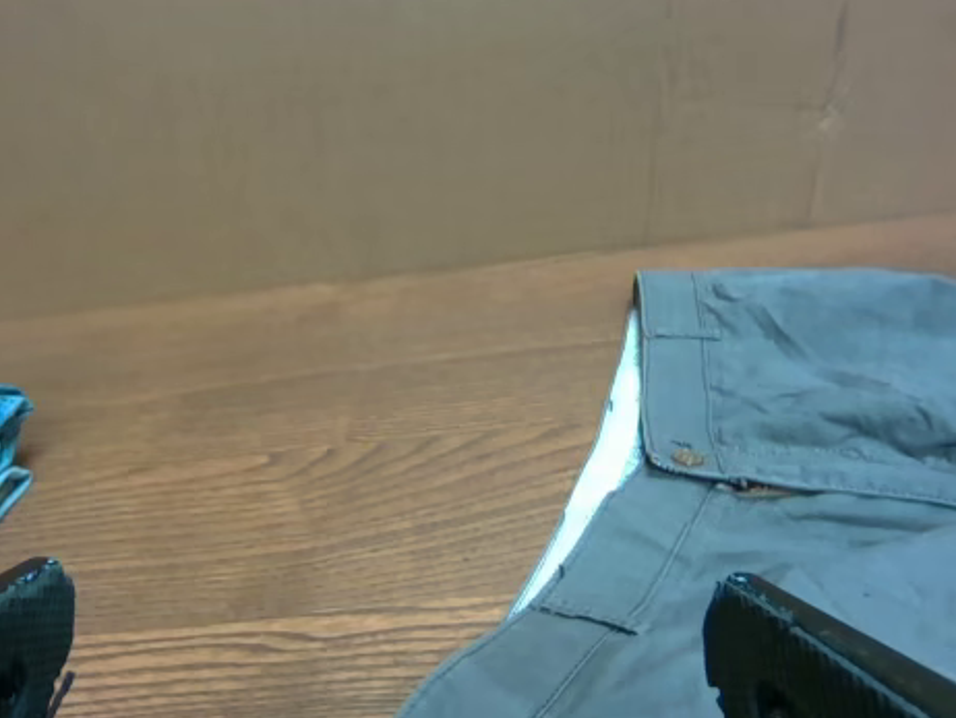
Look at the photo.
If the grey fabric located at [845, 474] slid sideways at a constant speed, which way, right or left, would get it out of the photo sooner?
Right
To keep the part of the grey fabric located at [845, 474] in the shot while discarding one half, right or left, which half goes?
Left
